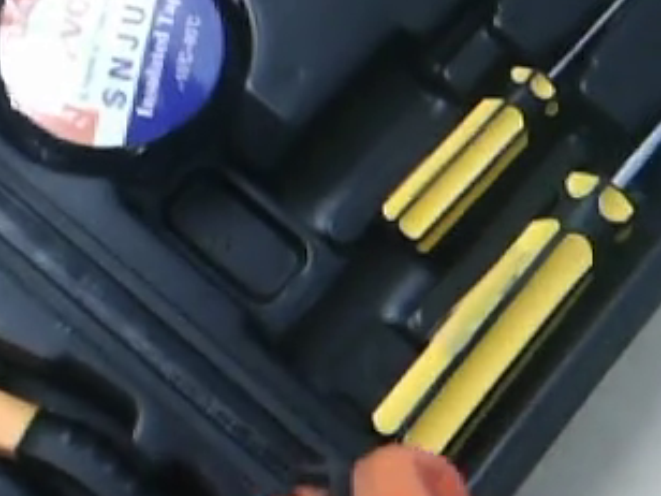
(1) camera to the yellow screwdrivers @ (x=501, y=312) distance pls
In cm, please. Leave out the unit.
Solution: 22.6
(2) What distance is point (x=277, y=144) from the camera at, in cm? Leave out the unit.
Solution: 23.7
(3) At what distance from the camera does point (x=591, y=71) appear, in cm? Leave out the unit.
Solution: 24.8
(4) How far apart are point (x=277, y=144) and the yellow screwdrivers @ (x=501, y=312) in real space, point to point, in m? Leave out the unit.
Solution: 0.062
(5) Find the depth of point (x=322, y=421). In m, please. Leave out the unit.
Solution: 0.215
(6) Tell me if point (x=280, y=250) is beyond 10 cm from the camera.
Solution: yes
